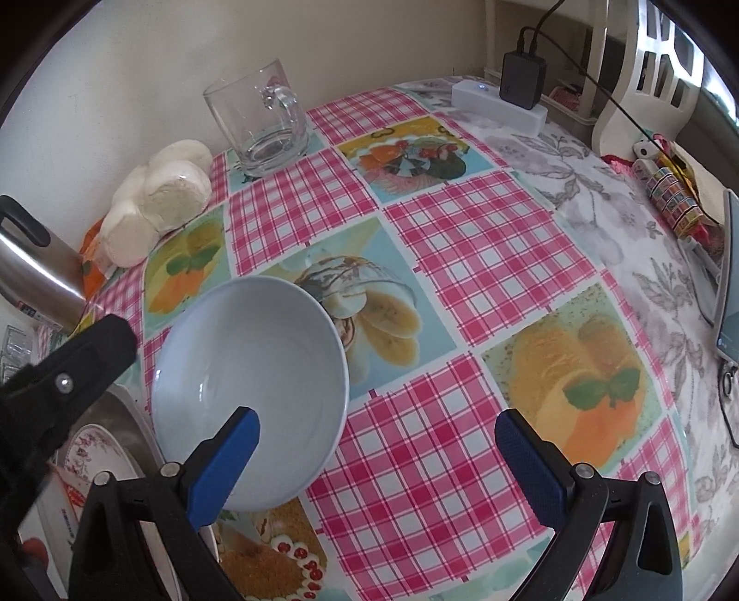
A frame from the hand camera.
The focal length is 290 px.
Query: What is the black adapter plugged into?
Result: The white power strip
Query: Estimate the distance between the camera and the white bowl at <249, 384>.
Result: Close to 14.3 centimeters.
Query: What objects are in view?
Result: A white dish, a clear glass mug, white bundles, a metal kettle or jug, patterned dishes, a white power strip with a black adapter, cables, a white chair and part of a screen-like device.
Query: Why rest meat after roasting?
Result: Resting lets the juices settle back into the meat so it stays moist when cut.
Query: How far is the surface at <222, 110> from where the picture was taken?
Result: Roughly 17.5 centimeters from the viewpoint.
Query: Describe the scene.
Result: A robot gripper with blue pads reaches over a table covered with a pink checked cloth printed with food pictures. A large white dish stands tilted near the left finger, with a clear glass mug and some white bundles by the wall behind it. On the right are a white power strip with a black adapter, cables and a white chair.
